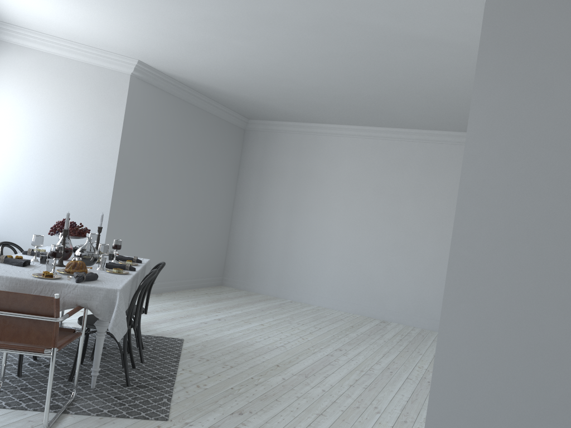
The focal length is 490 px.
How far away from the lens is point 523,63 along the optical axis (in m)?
1.97

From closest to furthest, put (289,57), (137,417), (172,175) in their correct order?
(137,417) < (289,57) < (172,175)

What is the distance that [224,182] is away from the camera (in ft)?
31.3

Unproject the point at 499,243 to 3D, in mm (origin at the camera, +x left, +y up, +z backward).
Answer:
(-850, -118, -1961)

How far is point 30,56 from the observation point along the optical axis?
20.5 ft

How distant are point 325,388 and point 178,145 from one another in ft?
16.2

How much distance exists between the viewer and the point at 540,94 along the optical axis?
6.37ft

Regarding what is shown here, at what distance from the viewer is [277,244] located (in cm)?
951

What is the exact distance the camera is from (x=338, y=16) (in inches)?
175

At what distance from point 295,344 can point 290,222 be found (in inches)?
147

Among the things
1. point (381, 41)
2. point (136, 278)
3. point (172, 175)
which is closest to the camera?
point (136, 278)

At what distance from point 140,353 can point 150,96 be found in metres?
4.17

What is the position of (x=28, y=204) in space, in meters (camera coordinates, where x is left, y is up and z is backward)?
(3.29, 0.13, -6.34)

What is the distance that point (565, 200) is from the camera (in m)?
1.88

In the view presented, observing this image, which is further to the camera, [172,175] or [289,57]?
[172,175]

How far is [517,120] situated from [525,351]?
91 centimetres

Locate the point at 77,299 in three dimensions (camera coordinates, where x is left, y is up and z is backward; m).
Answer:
(1.38, -0.57, -3.28)

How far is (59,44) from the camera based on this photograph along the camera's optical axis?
632 centimetres

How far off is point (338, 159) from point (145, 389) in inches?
243

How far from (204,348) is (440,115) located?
15.6 ft

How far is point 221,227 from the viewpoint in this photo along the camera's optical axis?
9.63 meters

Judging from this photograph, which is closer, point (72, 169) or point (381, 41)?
point (381, 41)

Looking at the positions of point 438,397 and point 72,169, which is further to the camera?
point 72,169
